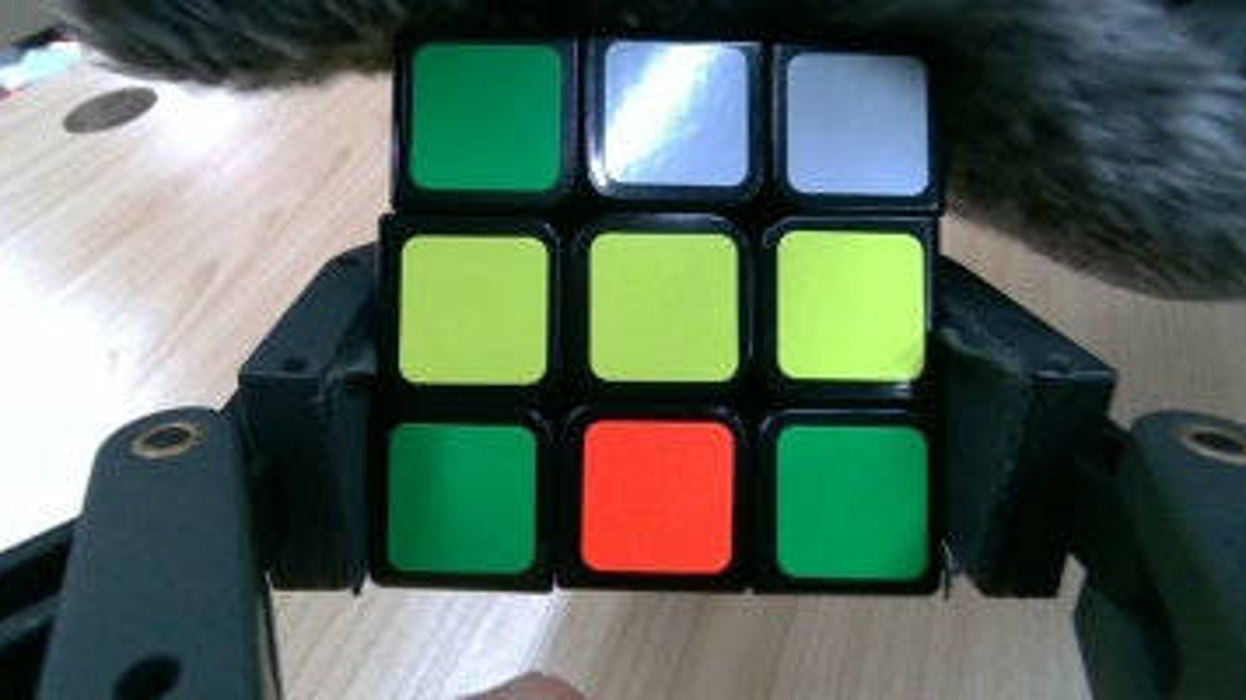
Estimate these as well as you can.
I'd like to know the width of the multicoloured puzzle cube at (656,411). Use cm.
Roughly 6.0 centimetres.
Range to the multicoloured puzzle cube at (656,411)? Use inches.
About 3.2 inches.
